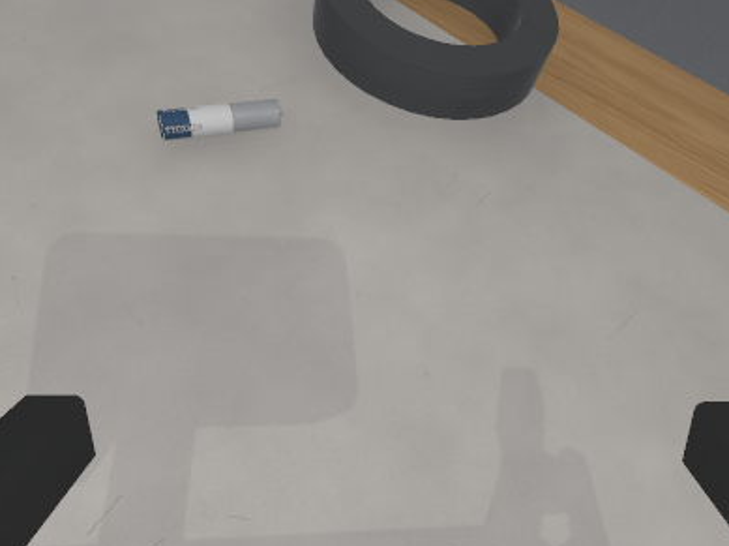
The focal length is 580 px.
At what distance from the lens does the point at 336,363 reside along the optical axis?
182mm

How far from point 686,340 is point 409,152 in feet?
0.42

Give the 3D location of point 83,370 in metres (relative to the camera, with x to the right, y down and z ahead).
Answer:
(-0.080, 0.028, 0.168)

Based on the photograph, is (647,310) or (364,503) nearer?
(364,503)

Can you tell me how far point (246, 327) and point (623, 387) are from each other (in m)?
0.13

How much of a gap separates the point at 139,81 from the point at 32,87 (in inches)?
1.46

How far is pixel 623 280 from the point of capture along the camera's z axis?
0.730 feet

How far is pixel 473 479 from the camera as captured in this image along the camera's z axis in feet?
0.55

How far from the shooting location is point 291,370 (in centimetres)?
17.8

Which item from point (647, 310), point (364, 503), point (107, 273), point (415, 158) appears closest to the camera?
point (364, 503)

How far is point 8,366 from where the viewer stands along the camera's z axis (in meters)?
0.17

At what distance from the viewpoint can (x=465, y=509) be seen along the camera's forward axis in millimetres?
163

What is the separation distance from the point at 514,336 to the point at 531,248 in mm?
42

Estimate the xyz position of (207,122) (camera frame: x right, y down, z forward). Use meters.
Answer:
(-0.057, -0.055, 0.219)

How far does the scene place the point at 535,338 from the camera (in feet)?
0.66

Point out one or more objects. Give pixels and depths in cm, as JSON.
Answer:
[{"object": "battery", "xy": [218, 119], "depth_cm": 22.0}]

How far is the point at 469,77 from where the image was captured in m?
0.24
